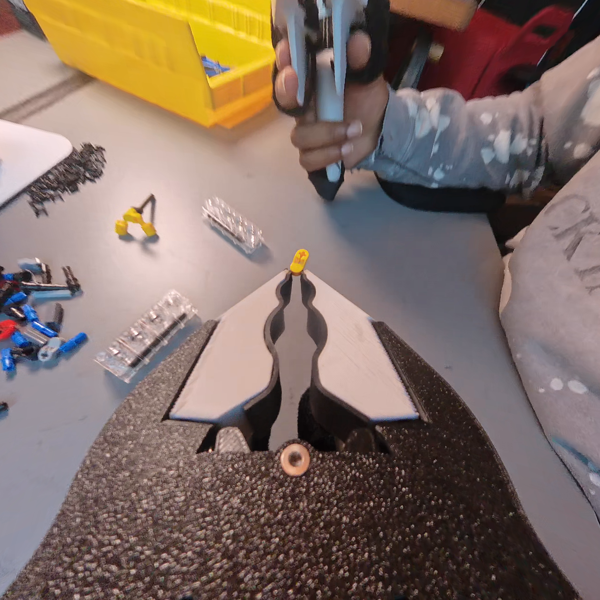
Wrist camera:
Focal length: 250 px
I'd like the distance from the camera to the spot at pixel (x=169, y=202). Give it in cm. No need to be exact.
Roughly 26 cm.
What distance is the spot at pixel (x=517, y=336) from the camera at? Give it in cm. No need to be exact.
Roughly 22 cm from the viewpoint.
So how far away from us is the spot at pixel (x=115, y=84) in this picture? Give it in cm. No need to be exact.
Depth: 36 cm.
What's the 3D distance the spot at pixel (x=517, y=336) to the spot at pixel (x=189, y=157)? Give it in cm. No need to be exact.
Estimated: 39 cm.
